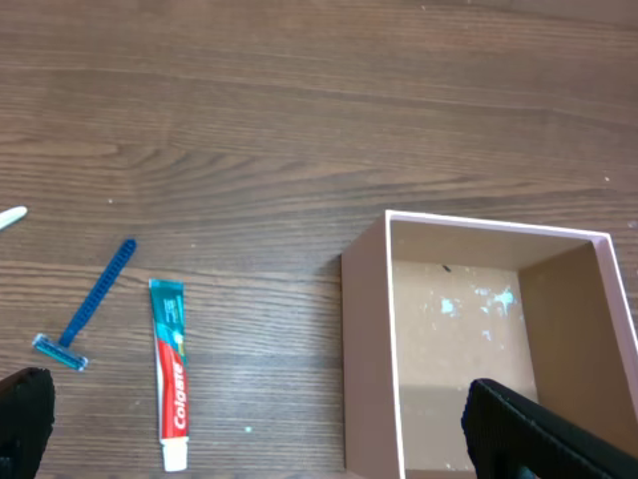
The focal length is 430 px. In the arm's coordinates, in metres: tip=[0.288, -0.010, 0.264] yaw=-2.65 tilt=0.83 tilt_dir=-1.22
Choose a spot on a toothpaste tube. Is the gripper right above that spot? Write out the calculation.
Toothpaste tube: at (168, 290)
Spot straight below the gripper: (203, 402)
Error right in the image ≈ -0.034 m
Error up in the image ≈ 0.087 m
Image right, in the arm's axes = (cos(yaw), sin(yaw)) = (cos(-2.65), sin(-2.65)) = (-0.882, -0.472)
Image up, in the arm's axes = (-sin(yaw), cos(yaw)) = (0.472, -0.882)
Move = error right · image right + error up · image up = -0.034 · (-0.882, -0.472) + 0.087 · (0.472, -0.882) = (0.071, -0.061) m
Target = tip + move = (0.288, -0.010) + (0.071, -0.061) = (0.359, -0.071) m
Length of the move = √(0.071² + (-0.061)²) = 0.094 m
Lined up (within 0.02 m)? 0.094 ≥ 0.02, so no
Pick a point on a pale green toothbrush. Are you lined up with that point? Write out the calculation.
Pale green toothbrush: at (8, 217)
Spot straight below the gripper: (203, 402)
Error right in the image ≈ -0.175 m
Error up in the image ≈ 0.148 m
Image right, in the arm's axes = (cos(yaw), sin(yaw)) = (cos(-2.65), sin(-2.65)) = (-0.882, -0.472)
Image up, in the arm's axes = (-sin(yaw), cos(yaw)) = (0.472, -0.882)
Move = error right · image right + error up · image up = -0.175 · (-0.882, -0.472) + 0.148 · (0.472, -0.882) = (0.224, -0.048) m
Target = tip + move = (0.288, -0.010) + (0.224, -0.048) = (0.512, -0.058) m
Length of the move = √(0.224² + (-0.048)²) = 0.229 m
Lined up (within 0.02 m)? 0.229 ≥ 0.02, so no
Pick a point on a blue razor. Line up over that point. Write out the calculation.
Blue razor: at (52, 347)
Spot straight below the gripper: (203, 402)
Error right in the image ≈ -0.120 m
Error up in the image ≈ 0.039 m
Image right, in the arm's axes = (cos(yaw), sin(yaw)) = (cos(-2.65), sin(-2.65)) = (-0.882, -0.472)
Image up, in the arm's axes = (-sin(yaw), cos(yaw)) = (0.472, -0.882)
Move = error right · image right + error up · image up = -0.120 · (-0.882, -0.472) + 0.039 · (0.472, -0.882) = (0.124, 0.022) m
Target = tip + move = (0.288, -0.010) + (0.124, 0.022) = (0.412, 0.012) m
Length of the move = √(0.124² + 0.022²) = 0.126 m
Lined up already (within 0.02 m)? 0.126 ≥ 0.02, so no
